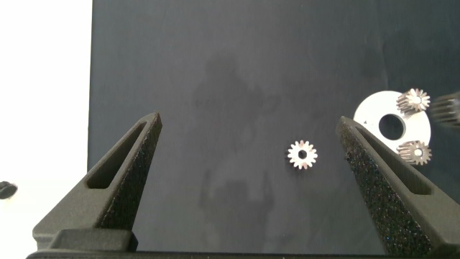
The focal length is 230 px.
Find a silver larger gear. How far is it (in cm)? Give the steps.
Pixel: (412, 101)
Endpoints: (409, 90), (416, 112)
Size in pixels = √((416 - 409)² + (112 - 90)²) = 23 px
Physical size ≈ 4.2 cm
Depth = focal length × physical size / size in pixels = 230 × 4.2 / 23 = 42.0 cm
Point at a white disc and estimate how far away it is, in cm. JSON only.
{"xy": [377, 106], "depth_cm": 43.8}
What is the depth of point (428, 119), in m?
0.43
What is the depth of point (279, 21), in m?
0.48
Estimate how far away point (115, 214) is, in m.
0.07
